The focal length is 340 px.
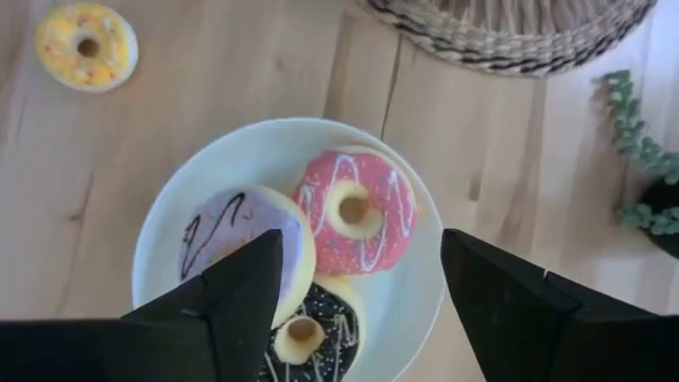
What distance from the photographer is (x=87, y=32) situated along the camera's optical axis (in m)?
0.187

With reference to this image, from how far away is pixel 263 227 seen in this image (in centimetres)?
17.5

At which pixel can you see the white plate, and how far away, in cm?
[207, 174], 20.5 cm

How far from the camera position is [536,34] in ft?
0.871

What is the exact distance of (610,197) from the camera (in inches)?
11.61

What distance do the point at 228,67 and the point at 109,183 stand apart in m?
0.101

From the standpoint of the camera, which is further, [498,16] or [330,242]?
[498,16]

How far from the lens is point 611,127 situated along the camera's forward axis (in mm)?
291

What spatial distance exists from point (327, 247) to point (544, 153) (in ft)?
0.656

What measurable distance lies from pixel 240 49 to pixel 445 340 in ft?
0.838

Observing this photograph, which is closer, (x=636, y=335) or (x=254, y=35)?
(x=636, y=335)

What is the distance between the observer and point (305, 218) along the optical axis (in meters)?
0.183

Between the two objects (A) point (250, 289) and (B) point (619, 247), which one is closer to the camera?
(A) point (250, 289)

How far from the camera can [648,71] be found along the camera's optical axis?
0.975ft

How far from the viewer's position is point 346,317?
0.209m

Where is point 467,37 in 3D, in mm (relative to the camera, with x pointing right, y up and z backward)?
(96, 111, -252)

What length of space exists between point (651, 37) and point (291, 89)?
12.48 inches

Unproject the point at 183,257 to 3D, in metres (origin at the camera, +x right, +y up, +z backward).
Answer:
(-0.085, -0.038, -0.189)
